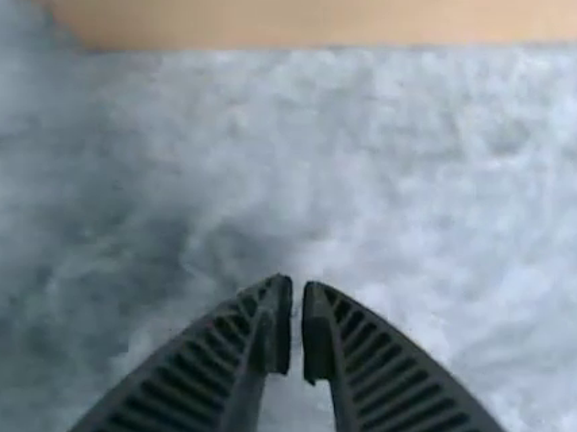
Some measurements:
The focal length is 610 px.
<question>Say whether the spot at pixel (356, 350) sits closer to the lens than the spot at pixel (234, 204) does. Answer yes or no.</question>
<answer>Yes.</answer>
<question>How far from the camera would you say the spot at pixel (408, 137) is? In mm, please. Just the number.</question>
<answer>174</answer>
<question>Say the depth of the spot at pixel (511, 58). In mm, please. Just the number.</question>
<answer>179</answer>
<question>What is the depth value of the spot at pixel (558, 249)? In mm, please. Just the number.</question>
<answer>163</answer>
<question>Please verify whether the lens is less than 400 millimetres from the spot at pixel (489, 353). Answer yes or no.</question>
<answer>Yes.</answer>
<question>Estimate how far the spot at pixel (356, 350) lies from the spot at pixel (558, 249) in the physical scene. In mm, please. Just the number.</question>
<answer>83</answer>
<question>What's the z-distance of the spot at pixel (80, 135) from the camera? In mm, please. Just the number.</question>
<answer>180</answer>
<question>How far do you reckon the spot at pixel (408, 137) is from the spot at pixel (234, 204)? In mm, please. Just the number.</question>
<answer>54</answer>
